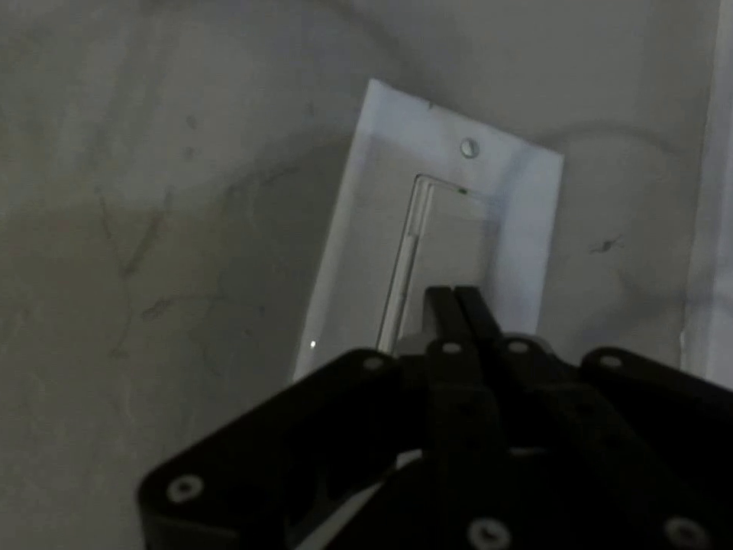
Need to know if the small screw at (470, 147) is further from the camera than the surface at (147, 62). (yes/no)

yes

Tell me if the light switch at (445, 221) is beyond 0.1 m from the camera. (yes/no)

yes

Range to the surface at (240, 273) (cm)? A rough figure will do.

17 cm

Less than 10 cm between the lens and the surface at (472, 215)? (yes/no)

no

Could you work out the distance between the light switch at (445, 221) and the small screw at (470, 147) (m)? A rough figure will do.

0.03 m

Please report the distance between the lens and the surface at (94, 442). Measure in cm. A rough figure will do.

15 cm

